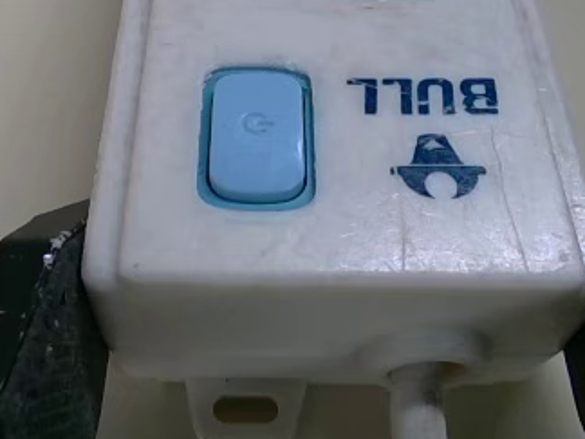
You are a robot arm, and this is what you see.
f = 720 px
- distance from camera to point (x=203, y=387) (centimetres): 9.2
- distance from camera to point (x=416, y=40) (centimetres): 8.8
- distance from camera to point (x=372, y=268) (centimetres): 7.4
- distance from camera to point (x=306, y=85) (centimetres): 8.5
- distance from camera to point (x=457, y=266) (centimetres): 7.5
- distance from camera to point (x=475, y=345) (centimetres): 8.3
